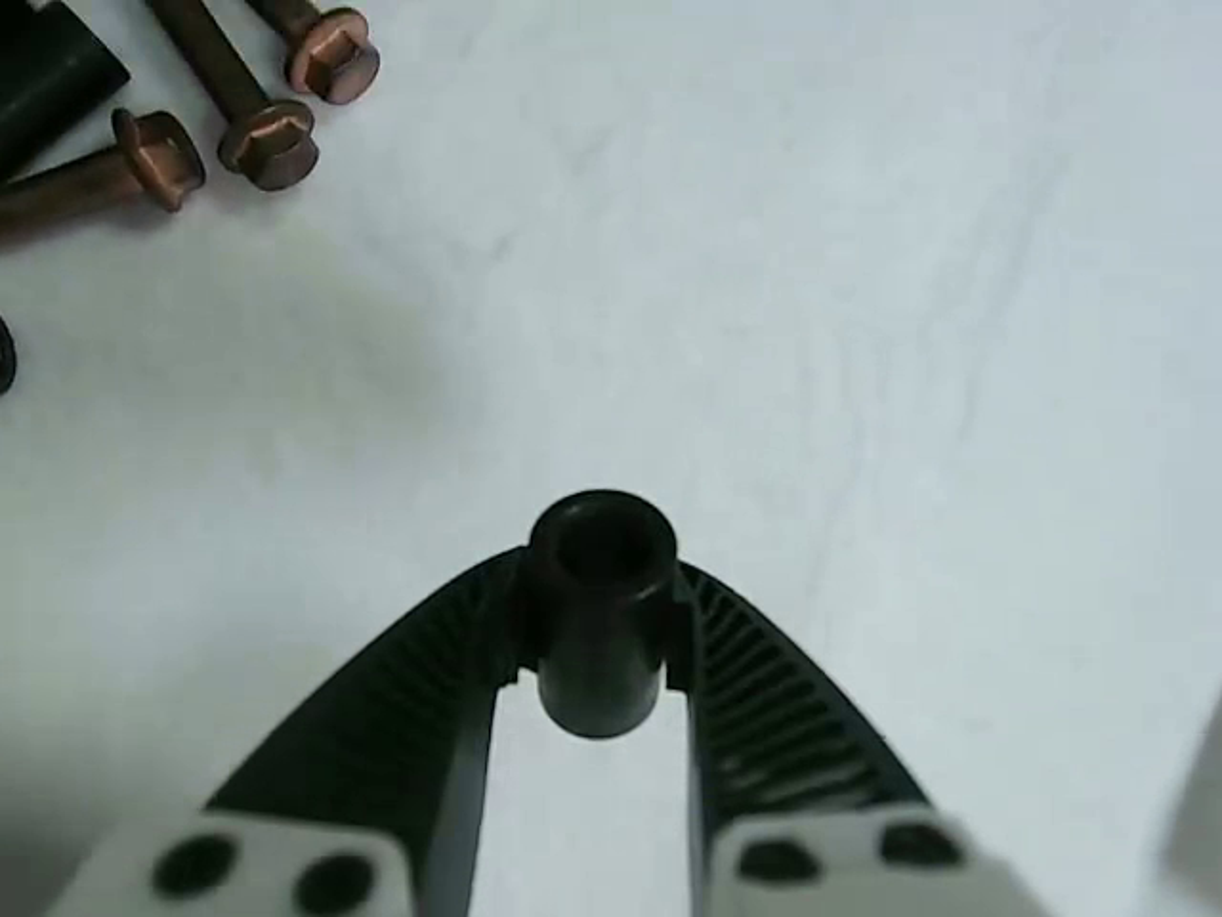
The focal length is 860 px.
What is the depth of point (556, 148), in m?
0.197
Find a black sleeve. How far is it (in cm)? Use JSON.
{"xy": [602, 660], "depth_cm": 11.9}
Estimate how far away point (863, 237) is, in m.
0.211
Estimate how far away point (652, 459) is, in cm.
20.0
